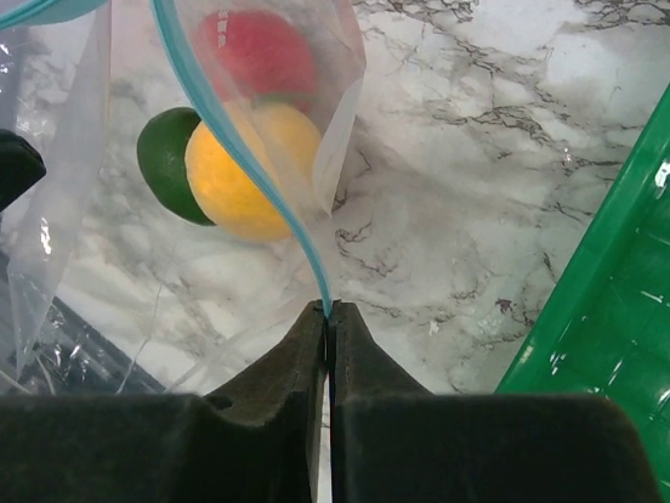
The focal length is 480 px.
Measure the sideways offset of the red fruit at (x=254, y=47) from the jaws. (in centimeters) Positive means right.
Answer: -5.0
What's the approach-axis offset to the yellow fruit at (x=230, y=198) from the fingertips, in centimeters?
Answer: 9.0
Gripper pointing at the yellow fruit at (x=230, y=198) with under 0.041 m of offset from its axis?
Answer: nope
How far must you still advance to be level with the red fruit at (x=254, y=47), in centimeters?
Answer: 18.4
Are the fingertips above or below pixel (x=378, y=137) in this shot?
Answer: below
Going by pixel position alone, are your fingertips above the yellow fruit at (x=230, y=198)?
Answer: nope
